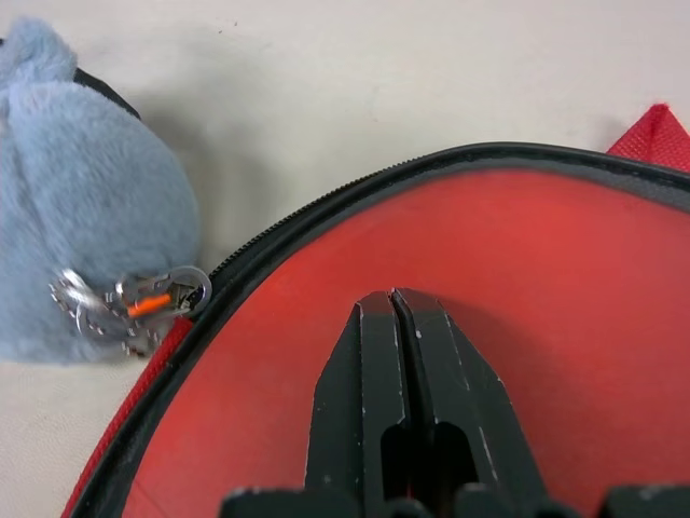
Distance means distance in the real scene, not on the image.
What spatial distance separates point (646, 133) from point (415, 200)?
0.273 feet

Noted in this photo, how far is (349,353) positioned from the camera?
2.89 inches

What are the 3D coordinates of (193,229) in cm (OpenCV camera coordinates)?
(-4.2, -0.9, 12.1)

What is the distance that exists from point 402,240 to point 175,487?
0.261ft

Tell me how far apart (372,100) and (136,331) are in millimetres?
119

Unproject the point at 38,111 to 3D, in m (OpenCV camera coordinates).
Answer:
(-0.071, -0.035, 0.098)

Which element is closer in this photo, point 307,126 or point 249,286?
point 249,286

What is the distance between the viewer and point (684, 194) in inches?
4.41

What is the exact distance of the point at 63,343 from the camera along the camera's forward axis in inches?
4.12

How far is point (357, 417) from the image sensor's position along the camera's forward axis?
0.062m

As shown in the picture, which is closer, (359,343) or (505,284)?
(359,343)

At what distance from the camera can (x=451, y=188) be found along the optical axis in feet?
0.397

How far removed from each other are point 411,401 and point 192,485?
5.6 cm

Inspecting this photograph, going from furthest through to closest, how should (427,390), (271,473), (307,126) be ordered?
(307,126), (271,473), (427,390)

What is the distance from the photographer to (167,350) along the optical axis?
4.05 inches

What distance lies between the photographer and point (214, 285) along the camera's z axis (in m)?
0.111

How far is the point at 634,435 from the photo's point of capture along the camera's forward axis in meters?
0.084
